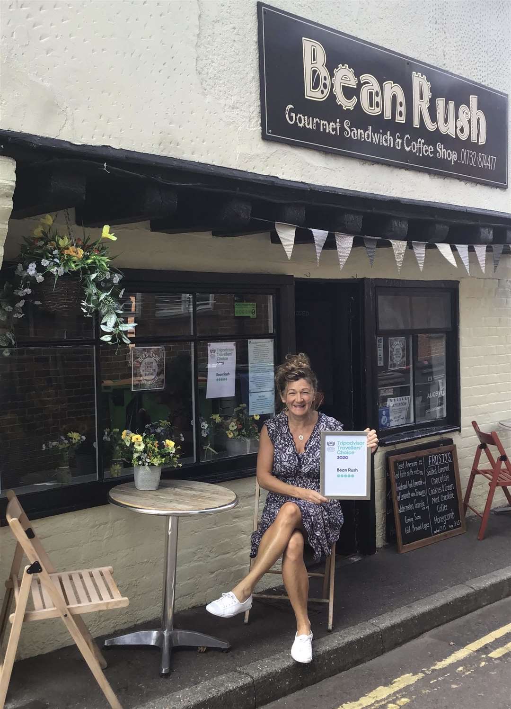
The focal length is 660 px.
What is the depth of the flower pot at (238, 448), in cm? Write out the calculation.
Endpoints: (226, 447), (250, 447)
Real size ≈ 18.3 cm
Size in pixels = 250 − 226 = 24 px
Distance = focal length × real size / size in pixels = 660 × 18.3 / 24 = 503.2 cm
